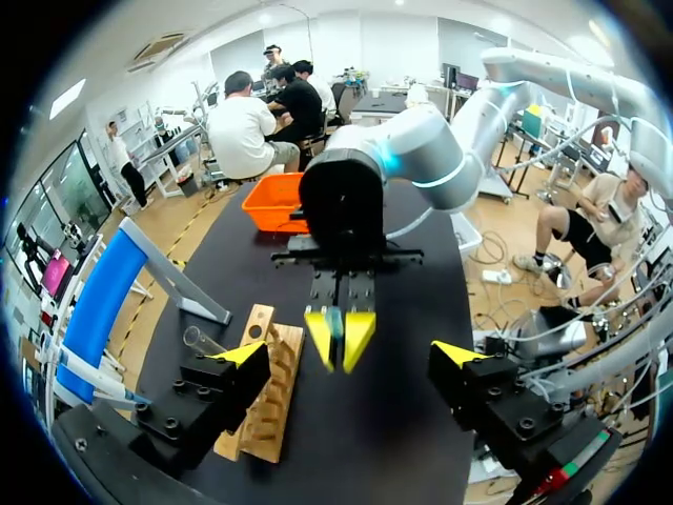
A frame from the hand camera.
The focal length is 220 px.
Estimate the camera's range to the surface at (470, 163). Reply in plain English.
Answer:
The scene depth at the surface at (470, 163) is 26.7 centimeters.
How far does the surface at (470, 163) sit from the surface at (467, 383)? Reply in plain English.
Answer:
The surface at (467, 383) and the surface at (470, 163) sit about 31.0 centimeters from each other.
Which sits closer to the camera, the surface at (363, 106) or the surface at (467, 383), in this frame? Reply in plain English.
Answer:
Weighing the surface at (363, 106) against the surface at (467, 383) for camera distance, the nearer is the surface at (467, 383).
